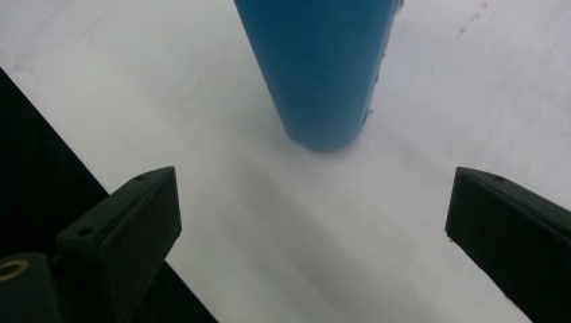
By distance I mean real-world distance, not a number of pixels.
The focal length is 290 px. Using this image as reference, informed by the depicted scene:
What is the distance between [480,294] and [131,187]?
15.2 cm

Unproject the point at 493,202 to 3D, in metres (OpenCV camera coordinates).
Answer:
(0.053, 0.011, 0.074)

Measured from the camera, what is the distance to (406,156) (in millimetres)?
153

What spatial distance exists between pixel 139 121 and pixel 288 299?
13.7cm

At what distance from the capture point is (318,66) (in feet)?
0.251

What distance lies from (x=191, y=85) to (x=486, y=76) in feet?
0.555

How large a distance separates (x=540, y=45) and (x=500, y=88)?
0.033m

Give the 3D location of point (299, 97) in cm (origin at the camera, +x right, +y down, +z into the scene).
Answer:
(0.5, -2.1, 9.6)

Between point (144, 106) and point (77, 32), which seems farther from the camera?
point (77, 32)

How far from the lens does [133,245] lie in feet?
0.221

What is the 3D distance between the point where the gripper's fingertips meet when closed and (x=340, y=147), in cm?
5.3

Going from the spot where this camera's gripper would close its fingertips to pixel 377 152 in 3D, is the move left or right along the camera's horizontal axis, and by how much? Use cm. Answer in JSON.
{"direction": "right", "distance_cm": 4.1}

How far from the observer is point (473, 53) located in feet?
0.529

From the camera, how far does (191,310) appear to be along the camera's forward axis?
0.495 ft

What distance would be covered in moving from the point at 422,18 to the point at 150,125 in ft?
0.577

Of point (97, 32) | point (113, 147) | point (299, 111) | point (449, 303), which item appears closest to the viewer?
point (299, 111)

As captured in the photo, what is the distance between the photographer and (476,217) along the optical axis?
0.082m

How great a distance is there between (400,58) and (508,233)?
124 millimetres

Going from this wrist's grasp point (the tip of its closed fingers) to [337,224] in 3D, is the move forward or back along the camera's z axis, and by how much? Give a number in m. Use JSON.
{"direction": "forward", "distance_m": 0.038}

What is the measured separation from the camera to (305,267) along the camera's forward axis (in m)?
0.148

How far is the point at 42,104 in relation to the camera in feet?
0.640

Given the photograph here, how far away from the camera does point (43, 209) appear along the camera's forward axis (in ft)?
0.600

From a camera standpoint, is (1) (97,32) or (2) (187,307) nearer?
(2) (187,307)

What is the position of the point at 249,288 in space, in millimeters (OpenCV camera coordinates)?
(-18, 65, 149)

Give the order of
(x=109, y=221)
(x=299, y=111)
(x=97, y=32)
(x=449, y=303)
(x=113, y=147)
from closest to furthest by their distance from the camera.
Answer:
(x=109, y=221) → (x=299, y=111) → (x=449, y=303) → (x=113, y=147) → (x=97, y=32)

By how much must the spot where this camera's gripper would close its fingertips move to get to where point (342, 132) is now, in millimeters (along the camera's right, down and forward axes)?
(16, -19, 16)

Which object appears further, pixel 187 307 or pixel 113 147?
pixel 113 147
